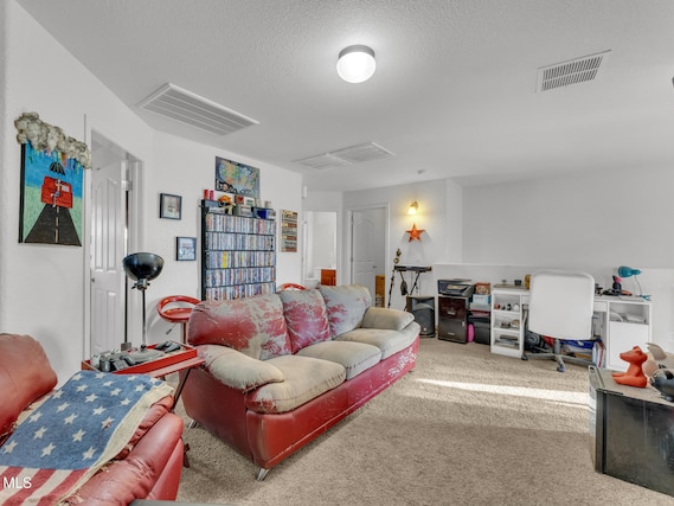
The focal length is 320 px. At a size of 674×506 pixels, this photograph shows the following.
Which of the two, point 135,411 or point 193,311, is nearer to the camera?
point 135,411

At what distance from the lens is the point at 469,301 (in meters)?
4.56

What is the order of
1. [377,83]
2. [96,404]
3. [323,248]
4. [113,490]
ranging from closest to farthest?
1. [113,490]
2. [96,404]
3. [377,83]
4. [323,248]

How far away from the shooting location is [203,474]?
5.65 feet

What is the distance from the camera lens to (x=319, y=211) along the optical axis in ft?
20.9

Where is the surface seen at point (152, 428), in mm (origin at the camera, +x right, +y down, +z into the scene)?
(-702, 665, 1194)

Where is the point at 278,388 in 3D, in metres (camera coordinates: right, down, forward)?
(-0.32, 0.74, 1.75)

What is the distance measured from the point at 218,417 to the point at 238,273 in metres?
2.13

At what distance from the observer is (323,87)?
2270mm

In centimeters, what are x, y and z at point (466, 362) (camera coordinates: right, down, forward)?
(146, 123, 367)

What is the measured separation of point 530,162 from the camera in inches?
162

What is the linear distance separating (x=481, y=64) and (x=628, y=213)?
3.73 metres

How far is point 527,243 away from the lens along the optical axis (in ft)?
16.2

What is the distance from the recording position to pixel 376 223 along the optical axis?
268 inches

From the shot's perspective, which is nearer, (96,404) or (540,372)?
(96,404)

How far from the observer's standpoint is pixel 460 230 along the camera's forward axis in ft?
17.9

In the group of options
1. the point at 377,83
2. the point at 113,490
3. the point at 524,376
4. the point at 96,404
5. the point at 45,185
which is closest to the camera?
the point at 113,490

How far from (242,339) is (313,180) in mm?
3508

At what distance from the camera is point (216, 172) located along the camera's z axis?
3.65 m

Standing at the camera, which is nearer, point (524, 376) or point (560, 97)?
point (560, 97)

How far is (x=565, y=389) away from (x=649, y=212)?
2.82 m

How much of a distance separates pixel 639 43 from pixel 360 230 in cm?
496

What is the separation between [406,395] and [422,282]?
9.10 ft
